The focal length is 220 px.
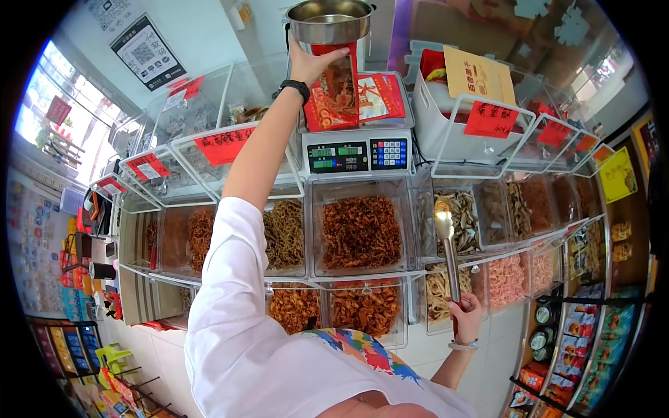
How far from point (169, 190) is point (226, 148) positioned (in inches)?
20.12

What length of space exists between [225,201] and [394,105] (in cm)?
52.6

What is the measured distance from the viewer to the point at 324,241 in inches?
26.69

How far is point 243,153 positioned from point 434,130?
0.479 m

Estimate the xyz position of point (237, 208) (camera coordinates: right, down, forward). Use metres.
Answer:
(-0.134, 0.005, 0.270)

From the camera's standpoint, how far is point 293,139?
63.4 centimetres

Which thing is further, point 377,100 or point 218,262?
point 377,100

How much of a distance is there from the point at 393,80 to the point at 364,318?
839 mm

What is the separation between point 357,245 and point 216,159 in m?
0.497

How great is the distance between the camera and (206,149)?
410 mm

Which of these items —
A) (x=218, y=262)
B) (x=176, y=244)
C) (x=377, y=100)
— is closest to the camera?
(x=218, y=262)

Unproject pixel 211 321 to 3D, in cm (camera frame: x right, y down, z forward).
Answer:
(-13.2, 12.3, 17.4)

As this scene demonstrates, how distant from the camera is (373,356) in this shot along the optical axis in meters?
0.295

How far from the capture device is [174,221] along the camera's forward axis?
752mm

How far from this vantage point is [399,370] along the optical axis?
261mm

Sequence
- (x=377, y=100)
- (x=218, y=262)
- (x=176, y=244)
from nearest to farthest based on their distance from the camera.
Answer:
(x=218, y=262), (x=377, y=100), (x=176, y=244)

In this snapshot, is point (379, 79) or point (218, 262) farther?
point (379, 79)

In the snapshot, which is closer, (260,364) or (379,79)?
(260,364)

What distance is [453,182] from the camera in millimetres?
764

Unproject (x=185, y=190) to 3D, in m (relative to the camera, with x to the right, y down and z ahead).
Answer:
(-0.587, -0.057, 0.684)

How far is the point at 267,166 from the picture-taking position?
0.310 meters

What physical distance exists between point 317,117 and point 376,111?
169 millimetres

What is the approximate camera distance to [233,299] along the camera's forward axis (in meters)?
0.201
